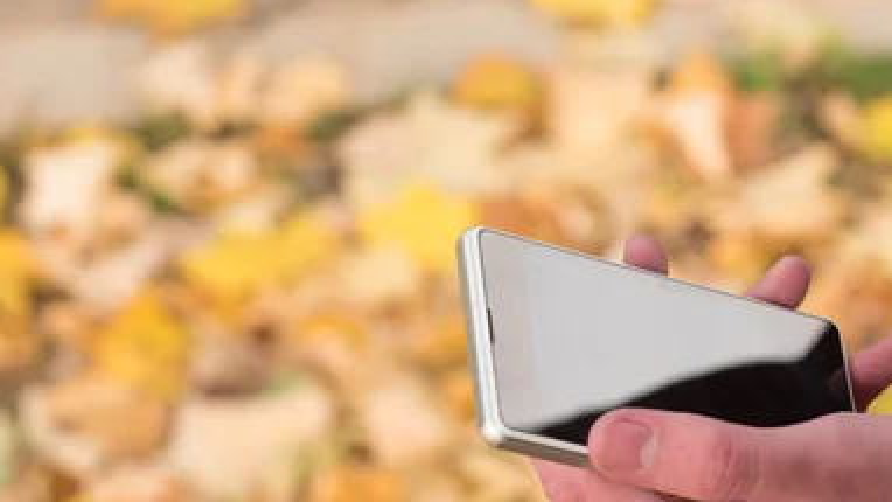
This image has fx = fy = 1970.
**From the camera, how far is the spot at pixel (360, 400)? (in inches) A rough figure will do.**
about 39 inches

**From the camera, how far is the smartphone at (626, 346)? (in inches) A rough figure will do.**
about 27 inches

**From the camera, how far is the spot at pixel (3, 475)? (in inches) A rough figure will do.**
about 38 inches

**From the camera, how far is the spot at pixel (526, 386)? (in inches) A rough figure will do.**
about 26 inches

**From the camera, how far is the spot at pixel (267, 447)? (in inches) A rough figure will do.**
about 38 inches

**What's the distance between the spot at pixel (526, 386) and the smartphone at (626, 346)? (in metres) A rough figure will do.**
about 0.05 metres

